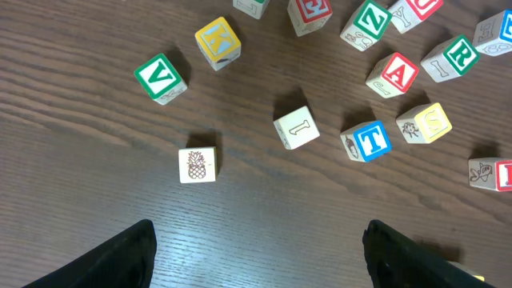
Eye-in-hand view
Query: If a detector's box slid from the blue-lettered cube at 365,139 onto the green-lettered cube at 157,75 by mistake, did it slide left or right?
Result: left
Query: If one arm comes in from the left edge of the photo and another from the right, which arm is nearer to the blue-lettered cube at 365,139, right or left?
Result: right
